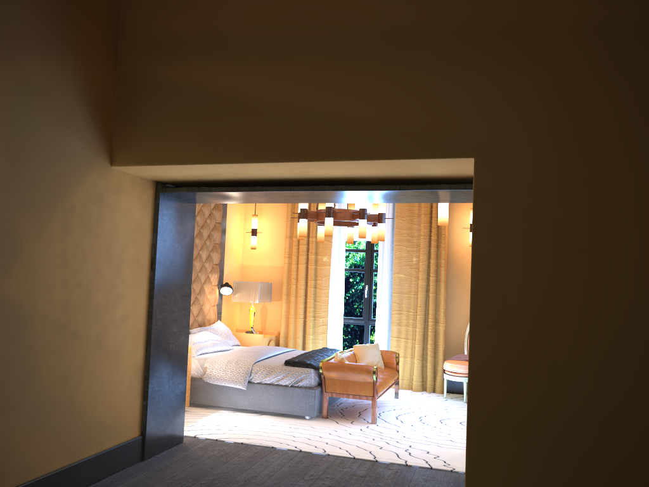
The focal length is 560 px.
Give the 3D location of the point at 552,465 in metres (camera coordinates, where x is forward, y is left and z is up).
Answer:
(3.04, -1.24, -1.14)

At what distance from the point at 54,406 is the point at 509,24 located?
359 centimetres

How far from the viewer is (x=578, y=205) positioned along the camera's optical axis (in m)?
3.08

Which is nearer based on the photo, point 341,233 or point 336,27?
point 336,27

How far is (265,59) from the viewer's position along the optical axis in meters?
3.69

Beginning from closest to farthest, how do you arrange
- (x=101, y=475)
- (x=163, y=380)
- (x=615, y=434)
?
1. (x=615, y=434)
2. (x=101, y=475)
3. (x=163, y=380)

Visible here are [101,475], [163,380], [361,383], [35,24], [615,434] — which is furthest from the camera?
[361,383]

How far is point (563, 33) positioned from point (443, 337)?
5158 mm

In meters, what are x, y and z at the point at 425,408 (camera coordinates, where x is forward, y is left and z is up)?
(6.70, -1.21, -1.83)

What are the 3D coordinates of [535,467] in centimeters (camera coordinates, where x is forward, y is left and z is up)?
(307, -115, -115)

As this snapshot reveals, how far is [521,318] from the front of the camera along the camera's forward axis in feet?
10.3

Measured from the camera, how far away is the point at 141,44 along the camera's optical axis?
156 inches

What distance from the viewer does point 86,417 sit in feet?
12.5

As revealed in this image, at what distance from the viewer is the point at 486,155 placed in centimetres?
324

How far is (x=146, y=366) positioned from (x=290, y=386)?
193 centimetres

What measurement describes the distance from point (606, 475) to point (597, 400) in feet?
1.27

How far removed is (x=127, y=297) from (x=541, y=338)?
9.46ft

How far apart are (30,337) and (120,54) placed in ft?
6.77

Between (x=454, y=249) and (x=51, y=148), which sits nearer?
(x=51, y=148)

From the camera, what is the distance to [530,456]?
307cm

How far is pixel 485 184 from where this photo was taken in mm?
3235

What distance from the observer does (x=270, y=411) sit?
5.99 metres

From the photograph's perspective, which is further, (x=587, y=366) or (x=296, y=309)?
(x=296, y=309)
